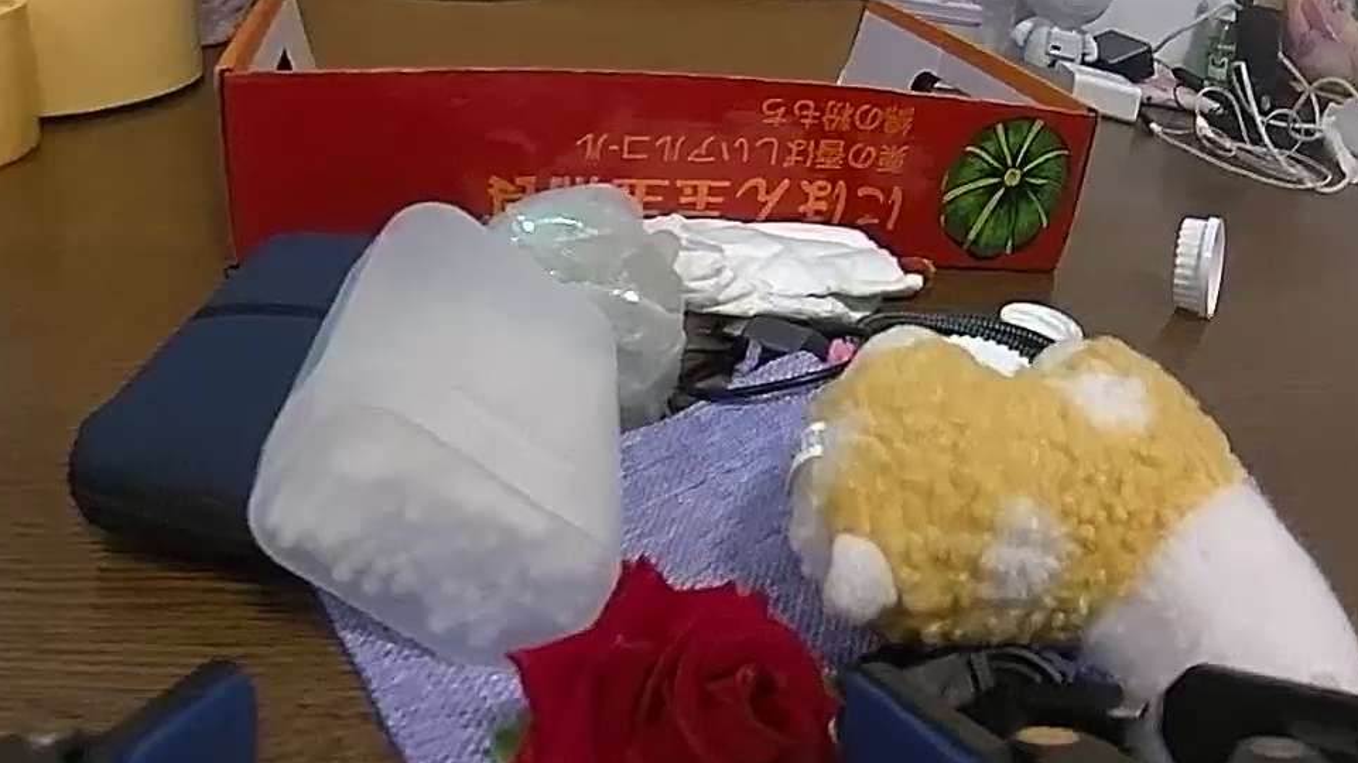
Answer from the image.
Q: If you stood in front of the camera looking at it, would the navy pouch be on your left?
A: No.
Q: Would pulling the navy pouch to the left bring it closer to the centre of the photo?
A: No.
